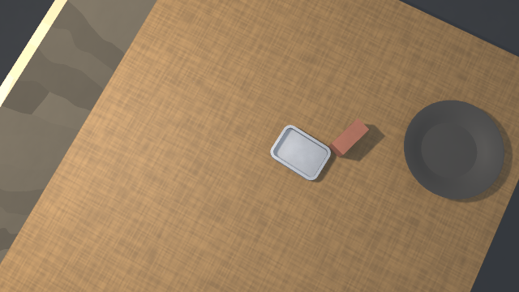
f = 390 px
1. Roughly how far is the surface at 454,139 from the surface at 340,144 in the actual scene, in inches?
Around 10 inches.
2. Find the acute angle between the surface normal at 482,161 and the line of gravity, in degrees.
Around 24 deg.
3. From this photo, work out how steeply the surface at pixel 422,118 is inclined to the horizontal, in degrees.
Around 30 deg.
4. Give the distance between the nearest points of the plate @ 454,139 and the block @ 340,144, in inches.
Around 3 inches.
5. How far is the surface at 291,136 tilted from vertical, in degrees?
Around 90 deg.
